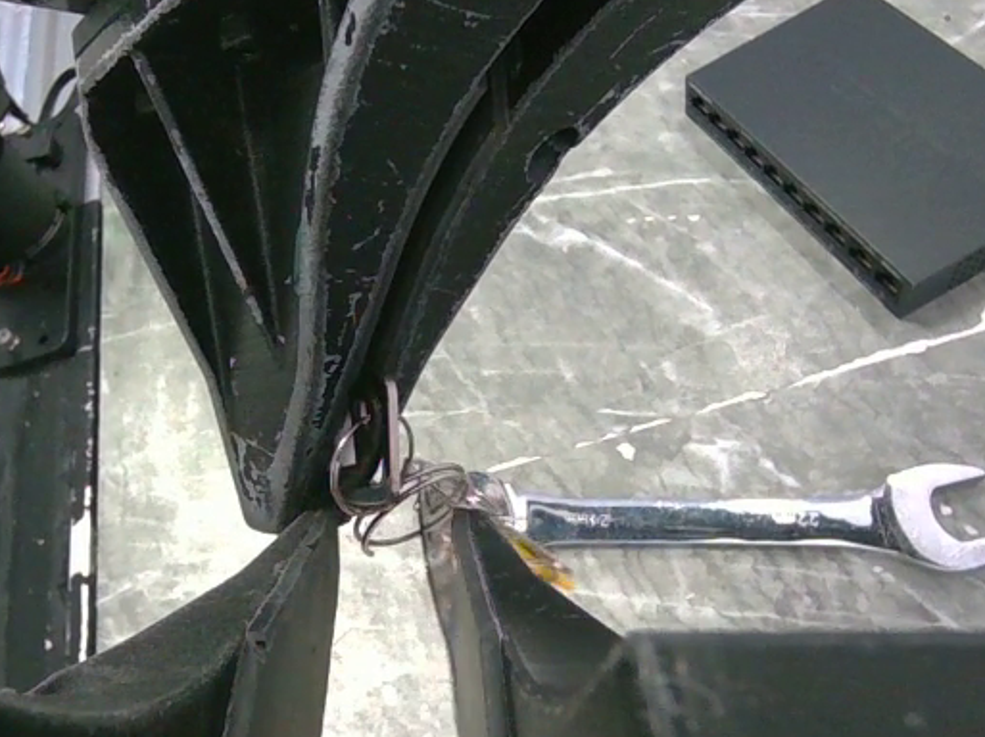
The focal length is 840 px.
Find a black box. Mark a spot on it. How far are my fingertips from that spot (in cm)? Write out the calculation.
Where the fingertips would meet: at (395, 529), depth ≈ 14.9 cm
Black box: at (918, 164), depth ≈ 35.7 cm
Ahead = object depth − fingertip depth = 35.7 − 14.9 = 20.8 cm
Right of the fingertips ≈ 21.8 cm
Down from the fingertips ≈ -13.1 cm
Straight-line distance = √(ahead² + right² + down²) = √(20.8² + 21.8² + (-13.1)²) = 32.9 cm
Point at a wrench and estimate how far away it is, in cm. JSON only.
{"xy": [884, 519], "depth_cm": 31.4}
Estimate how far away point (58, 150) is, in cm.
53.9
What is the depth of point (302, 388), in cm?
12.3
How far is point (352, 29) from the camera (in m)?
0.083
